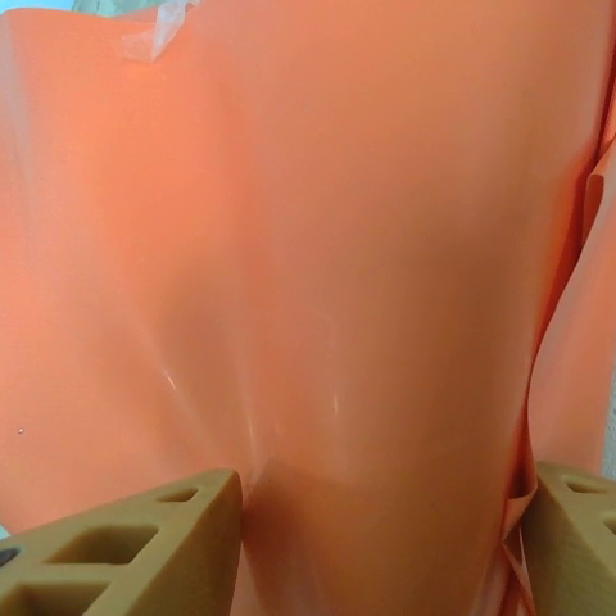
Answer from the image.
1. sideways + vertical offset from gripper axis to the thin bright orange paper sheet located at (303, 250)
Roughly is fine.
left: 1 centimeter / up: 4 centimeters
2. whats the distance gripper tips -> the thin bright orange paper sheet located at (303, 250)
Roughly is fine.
5 centimeters
